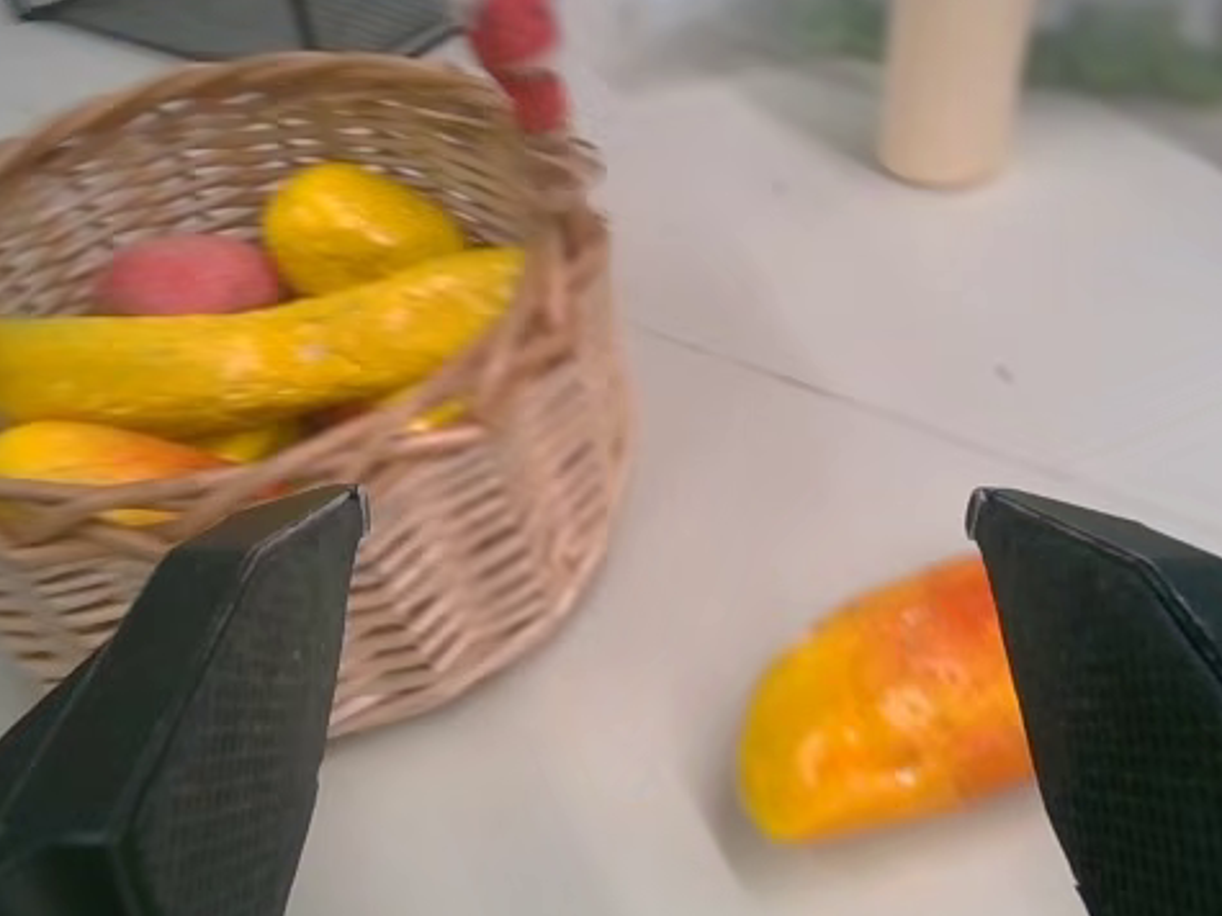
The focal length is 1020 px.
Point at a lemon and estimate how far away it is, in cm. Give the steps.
Position in the image: (346, 225)
Endpoints: (269, 247), (423, 196)
Size in pixels = √((423 − 269)² + (247 − 196)²) = 162 px
Actual size ≈ 5.2 cm
Depth = focal length × actual size / size in pixels = 1020 × 5.2 / 162 = 32.7 cm
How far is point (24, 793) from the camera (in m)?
0.058
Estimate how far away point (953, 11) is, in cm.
38.7
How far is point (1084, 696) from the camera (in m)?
0.080
